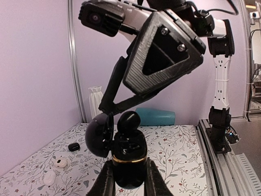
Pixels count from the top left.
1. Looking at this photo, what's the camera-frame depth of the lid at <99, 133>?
Around 7.5 cm.
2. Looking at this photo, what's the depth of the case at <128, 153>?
Around 7.4 cm.
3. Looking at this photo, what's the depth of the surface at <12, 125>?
Around 43.2 cm.
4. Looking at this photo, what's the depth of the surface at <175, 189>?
Around 30.5 cm.
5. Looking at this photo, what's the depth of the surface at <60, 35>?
Around 72.2 cm.
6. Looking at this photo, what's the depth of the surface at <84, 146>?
Around 58.3 cm.
